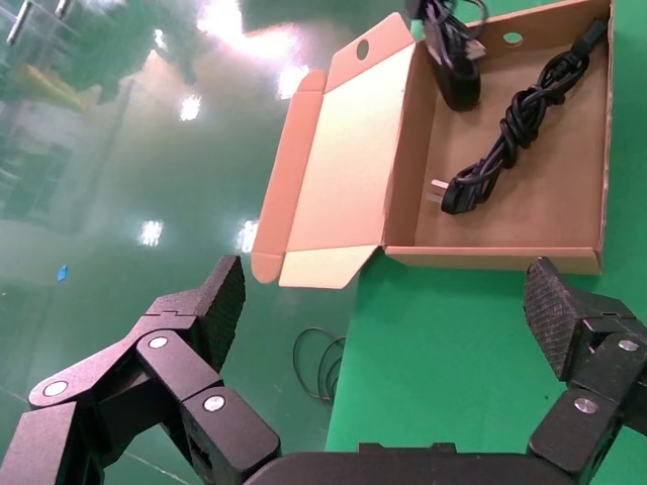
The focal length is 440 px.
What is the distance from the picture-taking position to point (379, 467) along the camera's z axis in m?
0.071

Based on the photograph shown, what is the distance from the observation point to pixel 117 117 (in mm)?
2371

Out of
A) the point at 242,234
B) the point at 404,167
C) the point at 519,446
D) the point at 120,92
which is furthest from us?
the point at 120,92

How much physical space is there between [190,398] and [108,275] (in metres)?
2.098

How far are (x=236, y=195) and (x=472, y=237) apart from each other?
55.16 inches

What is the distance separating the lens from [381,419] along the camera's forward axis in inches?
16.11

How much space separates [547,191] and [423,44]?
0.668ft

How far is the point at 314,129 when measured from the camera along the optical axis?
1.877ft

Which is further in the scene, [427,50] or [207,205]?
[207,205]

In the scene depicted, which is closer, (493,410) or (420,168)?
(493,410)

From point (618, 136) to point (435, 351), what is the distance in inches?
9.74

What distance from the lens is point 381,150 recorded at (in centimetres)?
46.5

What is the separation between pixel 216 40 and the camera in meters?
2.128

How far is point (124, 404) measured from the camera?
0.340 feet

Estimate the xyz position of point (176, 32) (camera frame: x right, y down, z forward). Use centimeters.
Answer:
(-75.6, -108.8, 234.5)

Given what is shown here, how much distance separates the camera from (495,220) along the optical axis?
399 mm

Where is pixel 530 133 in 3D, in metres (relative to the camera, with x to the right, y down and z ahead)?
(0.189, -0.099, 0.387)

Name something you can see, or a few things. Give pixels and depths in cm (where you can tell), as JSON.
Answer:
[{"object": "thin cable coil", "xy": [317, 363]}, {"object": "hinge wall", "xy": [409, 157], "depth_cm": 43.6}]
